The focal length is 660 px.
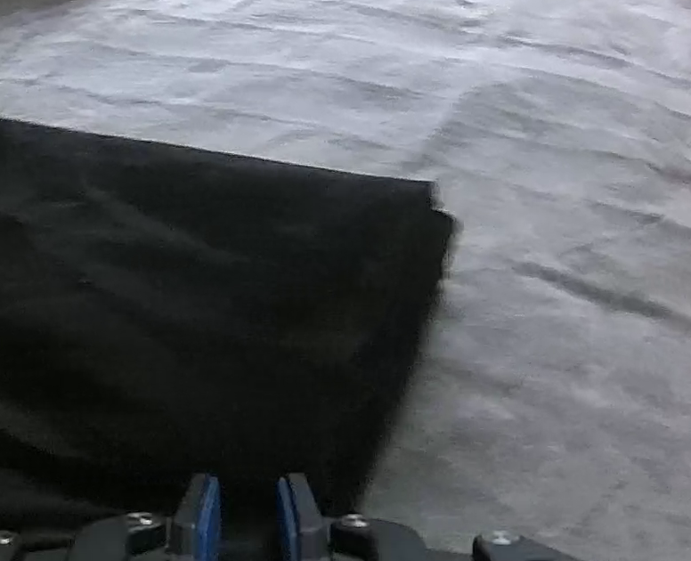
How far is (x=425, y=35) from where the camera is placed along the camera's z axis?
0.41m

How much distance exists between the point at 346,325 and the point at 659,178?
203 mm

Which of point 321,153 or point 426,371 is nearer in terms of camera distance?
point 426,371

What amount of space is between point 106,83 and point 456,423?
0.28 m

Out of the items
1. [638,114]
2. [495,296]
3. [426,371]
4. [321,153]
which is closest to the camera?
[426,371]

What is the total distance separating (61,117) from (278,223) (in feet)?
0.61

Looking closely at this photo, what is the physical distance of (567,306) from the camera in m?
0.23

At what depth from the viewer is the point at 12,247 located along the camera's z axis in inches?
8.00

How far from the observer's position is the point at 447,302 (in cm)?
22.8

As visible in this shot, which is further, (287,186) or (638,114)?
(638,114)

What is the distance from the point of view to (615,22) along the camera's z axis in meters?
0.46

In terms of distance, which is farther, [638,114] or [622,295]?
[638,114]

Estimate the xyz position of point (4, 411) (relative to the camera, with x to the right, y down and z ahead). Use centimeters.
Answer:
(-8.8, 3.4, 15.3)

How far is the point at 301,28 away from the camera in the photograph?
0.41m

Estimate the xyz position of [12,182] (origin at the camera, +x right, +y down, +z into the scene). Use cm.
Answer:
(-12.5, -3.9, 22.5)

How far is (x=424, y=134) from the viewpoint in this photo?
1.033ft

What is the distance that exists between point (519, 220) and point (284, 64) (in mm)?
178

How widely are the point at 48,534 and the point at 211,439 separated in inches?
1.78

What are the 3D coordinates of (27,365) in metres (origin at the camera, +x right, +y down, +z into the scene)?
(-0.092, 0.024, 0.175)

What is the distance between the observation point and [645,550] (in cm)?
15.8

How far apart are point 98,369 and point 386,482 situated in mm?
86

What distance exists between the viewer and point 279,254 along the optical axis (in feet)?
0.67

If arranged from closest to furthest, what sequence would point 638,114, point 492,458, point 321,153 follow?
point 492,458, point 321,153, point 638,114
